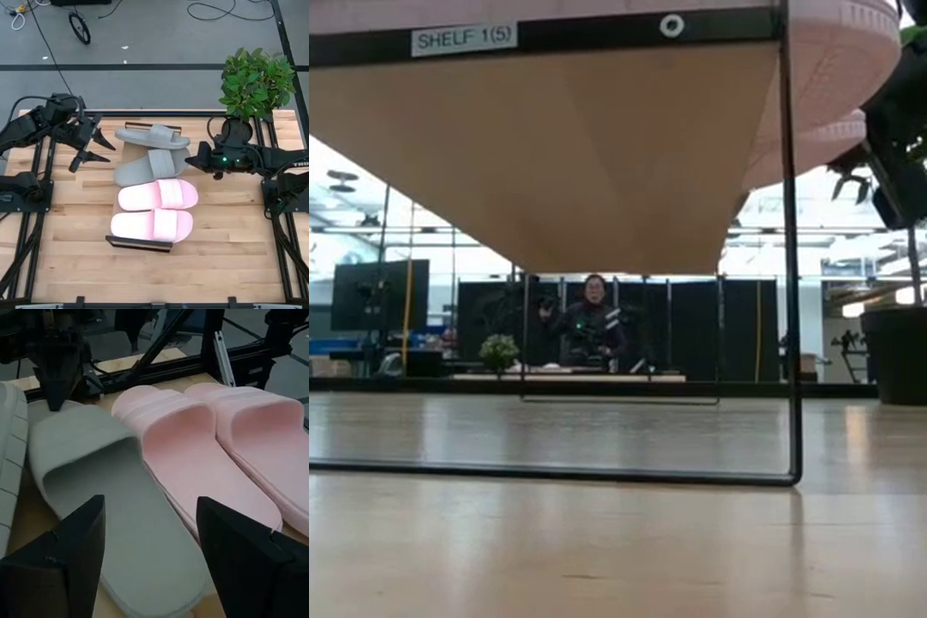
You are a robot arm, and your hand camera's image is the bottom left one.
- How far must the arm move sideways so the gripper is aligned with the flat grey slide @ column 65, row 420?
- Left 8.0 cm
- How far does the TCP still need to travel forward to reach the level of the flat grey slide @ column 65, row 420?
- 21.4 cm
